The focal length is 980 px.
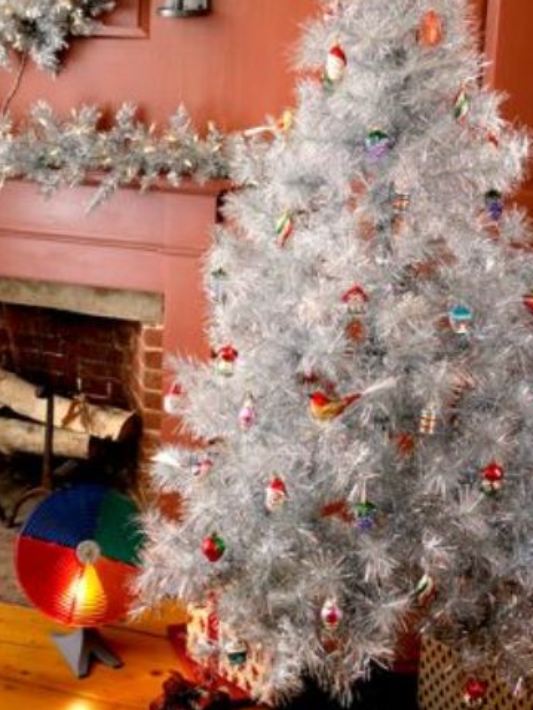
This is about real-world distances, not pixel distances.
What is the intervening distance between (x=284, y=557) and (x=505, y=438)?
18.9 inches

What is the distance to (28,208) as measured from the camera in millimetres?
2888

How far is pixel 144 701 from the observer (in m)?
2.21

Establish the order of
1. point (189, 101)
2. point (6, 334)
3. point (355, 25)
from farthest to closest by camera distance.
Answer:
point (6, 334) → point (189, 101) → point (355, 25)

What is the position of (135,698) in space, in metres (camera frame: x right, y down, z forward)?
(-0.29, 0.77, 2.22)

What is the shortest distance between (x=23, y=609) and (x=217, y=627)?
2.21 feet

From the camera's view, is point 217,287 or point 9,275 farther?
point 9,275

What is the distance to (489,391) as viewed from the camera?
1.90 meters

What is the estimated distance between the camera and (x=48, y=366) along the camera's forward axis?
3408 millimetres

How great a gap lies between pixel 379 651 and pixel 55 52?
182 centimetres

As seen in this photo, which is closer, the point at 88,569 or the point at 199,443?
the point at 88,569

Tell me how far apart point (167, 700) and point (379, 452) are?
70 cm

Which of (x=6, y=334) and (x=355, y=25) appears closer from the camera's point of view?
(x=355, y=25)

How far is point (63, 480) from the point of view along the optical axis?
3277mm

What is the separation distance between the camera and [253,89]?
8.64 ft

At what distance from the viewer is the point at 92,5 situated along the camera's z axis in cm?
262

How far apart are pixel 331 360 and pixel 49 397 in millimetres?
1399

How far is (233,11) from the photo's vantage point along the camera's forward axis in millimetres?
2606

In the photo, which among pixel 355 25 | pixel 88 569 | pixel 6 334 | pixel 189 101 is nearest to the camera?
pixel 355 25

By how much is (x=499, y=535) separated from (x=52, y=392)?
160cm

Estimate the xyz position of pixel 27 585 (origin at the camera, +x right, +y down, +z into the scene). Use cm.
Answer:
(-54, 53, 225)

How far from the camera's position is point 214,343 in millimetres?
2065

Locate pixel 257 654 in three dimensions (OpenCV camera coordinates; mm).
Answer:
(-19, 631, 2097)
